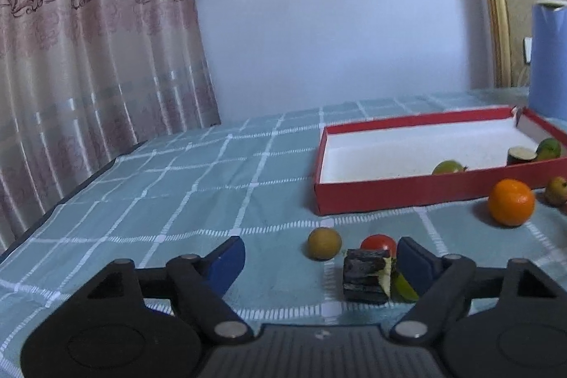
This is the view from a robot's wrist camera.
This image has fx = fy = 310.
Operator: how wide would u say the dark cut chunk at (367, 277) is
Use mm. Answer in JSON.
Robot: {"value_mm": 30}
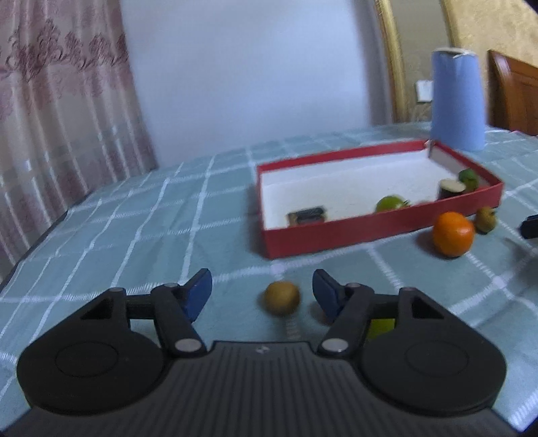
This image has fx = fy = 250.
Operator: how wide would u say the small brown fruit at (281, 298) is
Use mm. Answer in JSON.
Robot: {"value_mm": 28}
